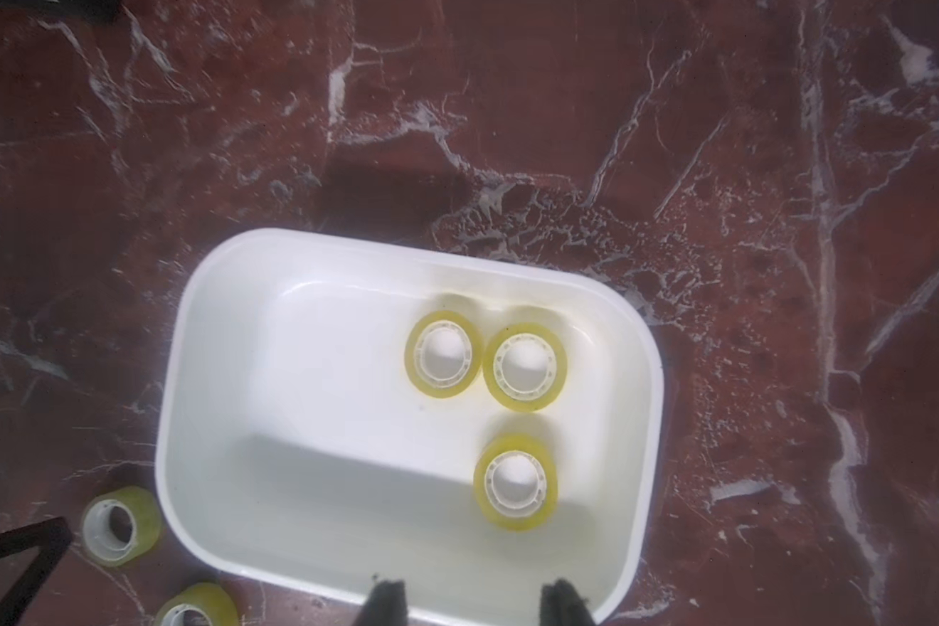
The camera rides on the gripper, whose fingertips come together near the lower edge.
i need the depth for the white storage tub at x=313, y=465
(1) 5.9in
(2) 11.9in
2
Could you work out how far sideways the hand needs to shift to line up with the white storage tub?
(1) right: 4.0in
(2) left: 4.0in
2
